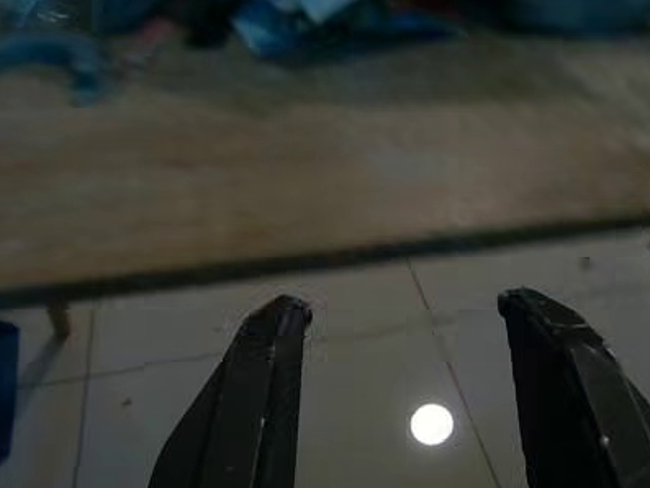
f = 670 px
Operator: How far does pixel (588, 410) lie from the point of view of this shot?
A) 44 mm
B) 77 mm
Robot: B
Operator: How far does pixel (267, 411) lie from the point of view of this shot?
A) 80 mm
B) 142 mm
C) 446 mm
D) 252 mm
Robot: A
Operator: How far does pixel (519, 307) lie from the point of view of this shot?
A) 99 mm
B) 55 mm
Robot: A
Operator: How far does pixel (4, 477) lie from the point of view of this shot?
A) 1828 mm
B) 891 mm
C) 211 mm
D) 434 mm
Robot: B
Operator: How far does pixel (444, 398) lie from the point of view of this shot?
A) 893 mm
B) 577 mm
Robot: A
Operator: How far does pixel (77, 357) lie from the point of view of this shot?
A) 600 mm
B) 986 mm
C) 1619 mm
Robot: B
